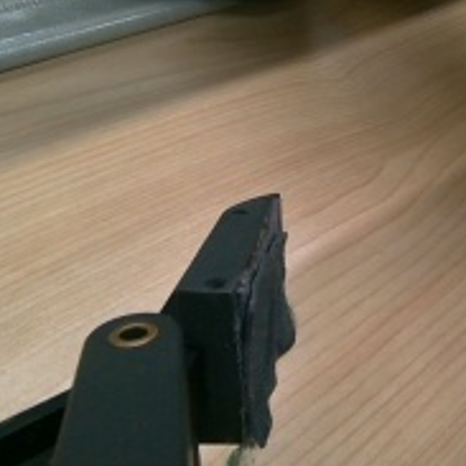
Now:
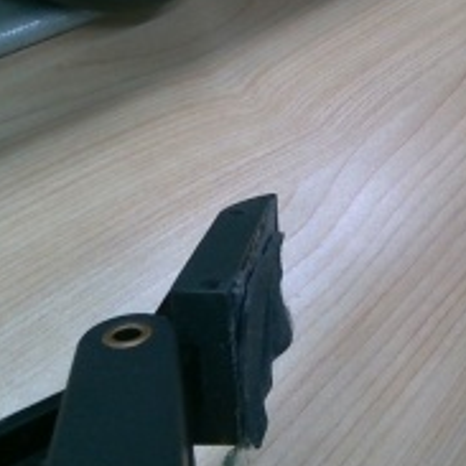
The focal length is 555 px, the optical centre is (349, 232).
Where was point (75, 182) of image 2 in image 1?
[201, 135]
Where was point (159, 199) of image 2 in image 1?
[268, 158]
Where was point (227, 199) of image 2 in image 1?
[326, 165]
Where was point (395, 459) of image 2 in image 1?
[456, 400]
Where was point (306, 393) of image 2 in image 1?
[383, 333]
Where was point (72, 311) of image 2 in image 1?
[194, 237]
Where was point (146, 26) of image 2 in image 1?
[265, 16]
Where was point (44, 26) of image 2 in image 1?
[184, 7]
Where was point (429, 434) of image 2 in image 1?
out of view
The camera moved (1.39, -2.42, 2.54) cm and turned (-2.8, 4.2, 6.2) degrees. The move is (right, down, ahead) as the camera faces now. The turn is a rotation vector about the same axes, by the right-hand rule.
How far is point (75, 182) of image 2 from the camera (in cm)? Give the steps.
In image 1: (201, 135)
Lens distortion: small
Corrected for the turn = (201, 135) rotated by (2.8, -4.2, -6.2) degrees = (143, 124)
Parallax in x = 143 - 75 = 68 px
Pixels from centre = 143 - 349 = -206 px
Depth = (focal length * move right - pixels from centre * move ahead) / parallax = (555 * 1.39 - (-206) * 2.54) / 68 = (771.45 - (-523.24)) / 68 = 1294.69 / 68 = 19.0 cm
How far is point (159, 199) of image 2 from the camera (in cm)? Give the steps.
In image 1: (268, 158)
Lens distortion: small
Corrected for the turn = (268, 158) rotated by (2.8, -4.2, -6.2) degrees = (216, 141)
Parallax in y = 141 - 199 = -58 px
Pixels from centre = 141 - 232 = -91 px
Depth = (focal length * move down - pixels from centre * move ahead) / parallax = (555 * (-2.42) - (-91) * 2.54) / (-58) = (-1343.1 - (-231.14)) / (-58) = -1111.96 / (-58) = 19.2 cm
